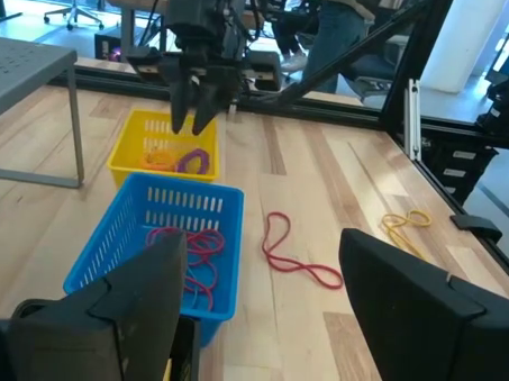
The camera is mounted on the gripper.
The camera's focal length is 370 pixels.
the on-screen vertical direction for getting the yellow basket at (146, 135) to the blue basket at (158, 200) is down
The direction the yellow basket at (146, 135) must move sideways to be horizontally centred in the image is right.
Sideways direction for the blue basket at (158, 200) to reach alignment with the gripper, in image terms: right.
